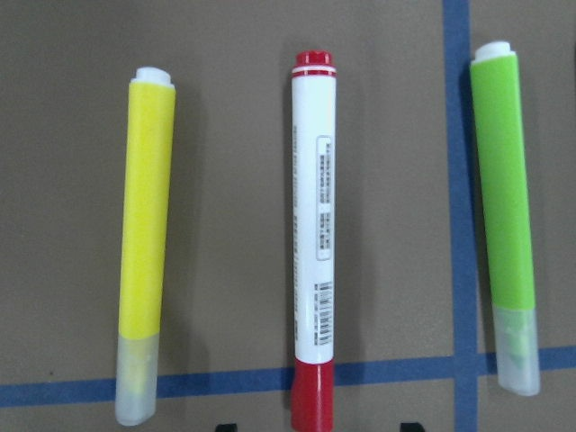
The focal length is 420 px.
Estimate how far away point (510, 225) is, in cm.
15.2
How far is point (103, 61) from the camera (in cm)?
15.3
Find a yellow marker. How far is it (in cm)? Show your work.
Position in the image: (145, 234)
Endpoints: (122, 246), (165, 248)
Size in the image = √((165 − 122)² + (248 − 246)²) = 43 px
Physical size ≈ 1.5 cm
Depth = focal length × physical size ÷ size in the image = 420 × 1.5 ÷ 43 = 14.7 cm
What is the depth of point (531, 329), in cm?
15.7
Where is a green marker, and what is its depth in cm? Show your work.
Position in the image: (504, 217)
Endpoints: (492, 43), (519, 394)
Size in the image = √((519 − 492)² + (394 − 43)²) = 352 px
Physical size ≈ 13.2 cm
Depth = focal length × physical size ÷ size in the image = 420 × 13.2 ÷ 352 = 15.8 cm
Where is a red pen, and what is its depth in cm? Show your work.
Position in the image: (314, 244)
Endpoints: (294, 241), (334, 241)
Size in the image = 334 − 294 = 40 px
Physical size ≈ 1.5 cm
Depth = focal length × physical size ÷ size in the image = 420 × 1.5 ÷ 40 = 15.8 cm
